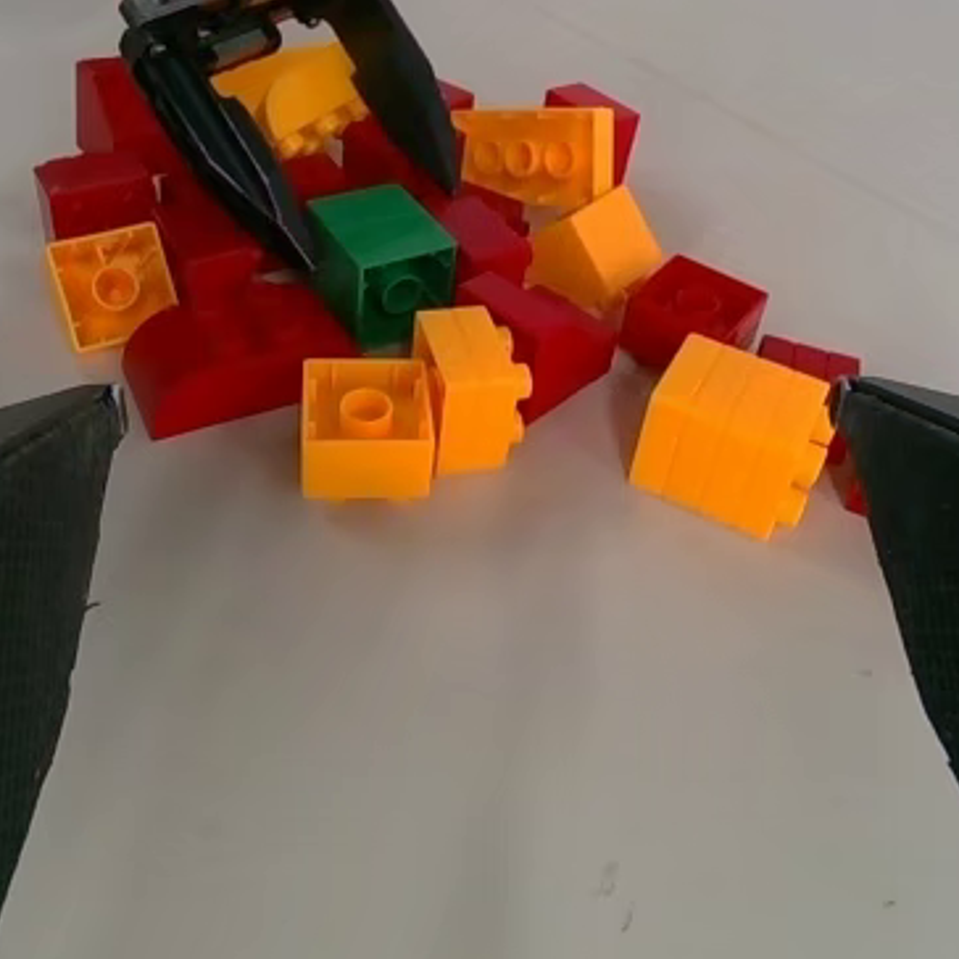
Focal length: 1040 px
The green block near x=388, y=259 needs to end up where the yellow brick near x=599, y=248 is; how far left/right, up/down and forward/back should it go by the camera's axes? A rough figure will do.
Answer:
0.06 metres to the right / 0.01 metres up / 0.03 metres forward.
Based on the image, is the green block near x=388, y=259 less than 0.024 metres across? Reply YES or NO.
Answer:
NO.
